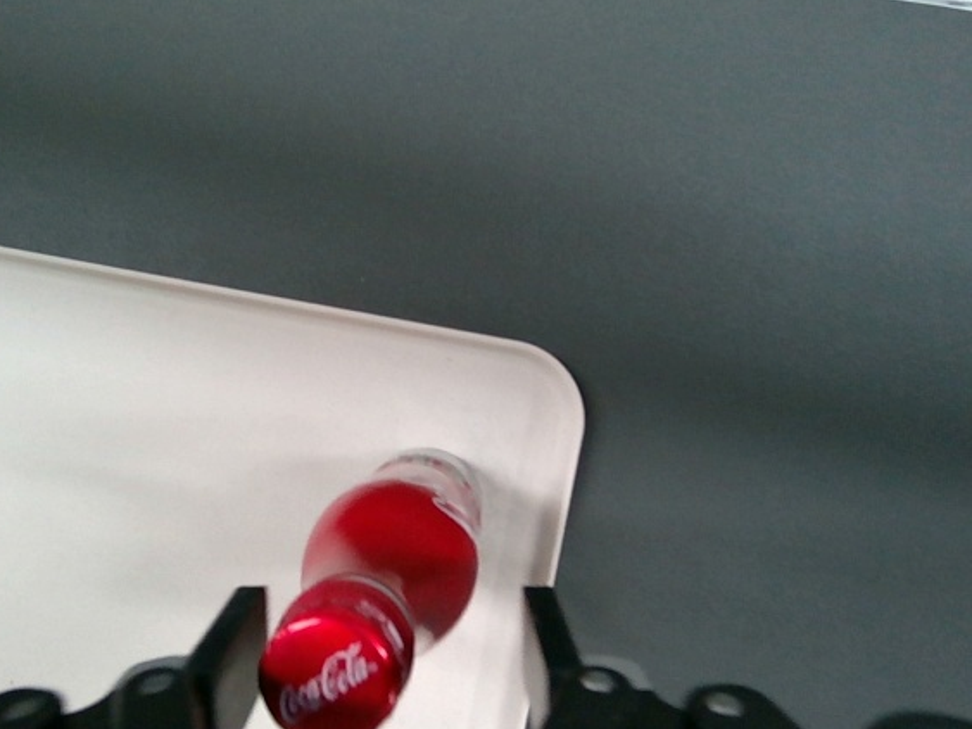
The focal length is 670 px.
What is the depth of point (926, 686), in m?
0.290
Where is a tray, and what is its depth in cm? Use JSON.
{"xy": [106, 448], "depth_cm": 31.4}
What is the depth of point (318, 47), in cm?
31.1
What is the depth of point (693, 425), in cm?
29.8
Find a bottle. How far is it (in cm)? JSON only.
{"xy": [391, 551], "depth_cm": 17.4}
